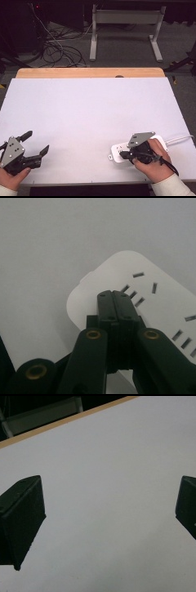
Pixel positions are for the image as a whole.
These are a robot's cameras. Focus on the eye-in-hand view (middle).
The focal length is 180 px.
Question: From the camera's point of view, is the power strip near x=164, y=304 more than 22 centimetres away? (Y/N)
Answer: N

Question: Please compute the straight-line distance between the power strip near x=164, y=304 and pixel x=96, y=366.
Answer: 7.5 centimetres

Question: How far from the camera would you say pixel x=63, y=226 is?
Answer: 17.7 centimetres

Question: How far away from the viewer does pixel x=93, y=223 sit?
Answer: 17.7 centimetres

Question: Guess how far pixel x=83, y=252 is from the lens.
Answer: 16.6 centimetres

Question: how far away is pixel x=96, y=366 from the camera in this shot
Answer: 5.5 centimetres

